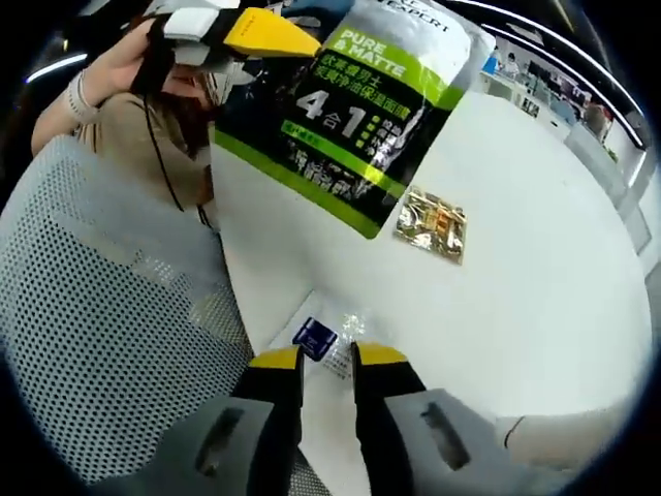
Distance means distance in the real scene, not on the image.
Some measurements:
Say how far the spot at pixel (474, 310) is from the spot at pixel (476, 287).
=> 1.9 cm
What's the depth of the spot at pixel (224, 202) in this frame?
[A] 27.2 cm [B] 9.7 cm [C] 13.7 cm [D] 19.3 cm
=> D
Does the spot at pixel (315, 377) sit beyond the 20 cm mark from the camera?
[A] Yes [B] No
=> B
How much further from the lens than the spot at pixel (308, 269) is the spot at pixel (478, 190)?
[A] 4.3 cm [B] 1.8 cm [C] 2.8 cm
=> A
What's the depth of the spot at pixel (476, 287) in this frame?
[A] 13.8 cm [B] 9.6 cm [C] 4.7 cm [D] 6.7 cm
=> A
